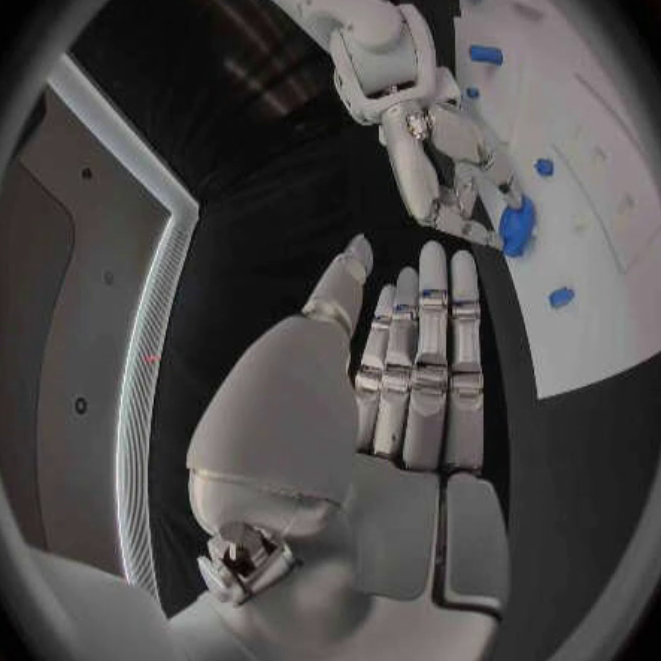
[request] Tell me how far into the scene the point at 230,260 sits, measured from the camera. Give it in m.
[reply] 1.051 m.
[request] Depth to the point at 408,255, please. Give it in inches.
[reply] 25.9 in.
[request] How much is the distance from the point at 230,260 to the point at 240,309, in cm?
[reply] 32.3 cm.
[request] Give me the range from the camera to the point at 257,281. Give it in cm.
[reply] 90.5 cm.
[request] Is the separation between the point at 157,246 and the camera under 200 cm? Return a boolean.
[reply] True
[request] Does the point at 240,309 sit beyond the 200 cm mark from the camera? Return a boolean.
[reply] False
